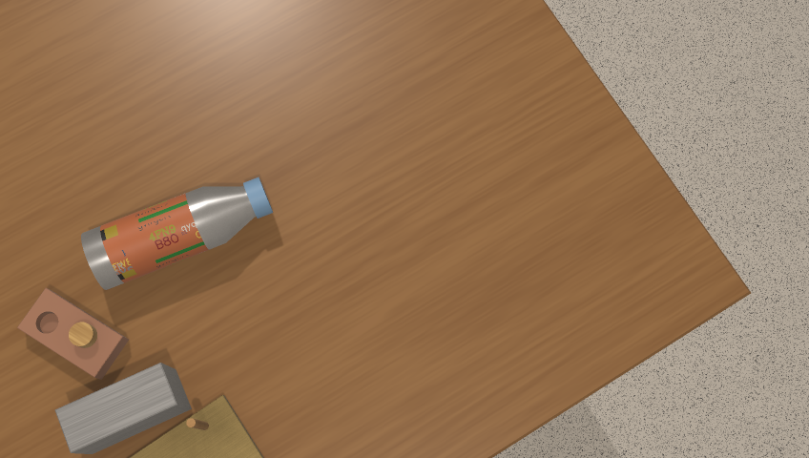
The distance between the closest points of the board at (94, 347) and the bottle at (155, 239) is 0.9 inches.
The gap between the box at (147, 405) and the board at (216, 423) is 0.2 inches.
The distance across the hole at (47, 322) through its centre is 0.7 inches.
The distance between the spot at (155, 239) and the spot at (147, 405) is 4.8 inches.
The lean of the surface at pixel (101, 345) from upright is 90 deg.
